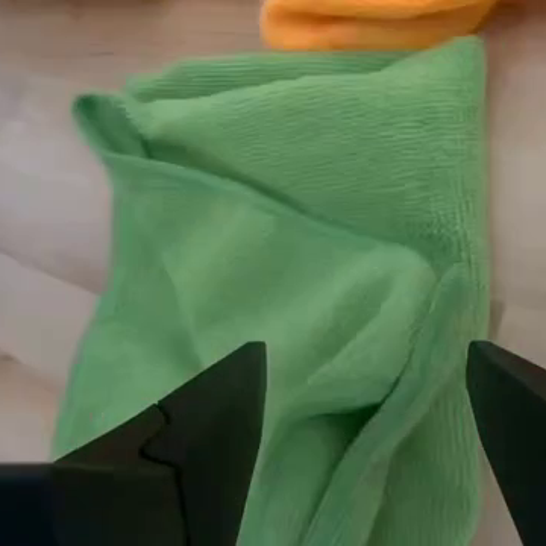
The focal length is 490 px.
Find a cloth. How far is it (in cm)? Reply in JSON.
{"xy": [304, 23], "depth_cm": 17.5}
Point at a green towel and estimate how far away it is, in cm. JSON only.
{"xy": [296, 166], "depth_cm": 17.3}
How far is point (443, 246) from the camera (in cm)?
15.7
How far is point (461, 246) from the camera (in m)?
0.154
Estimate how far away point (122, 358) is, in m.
0.204
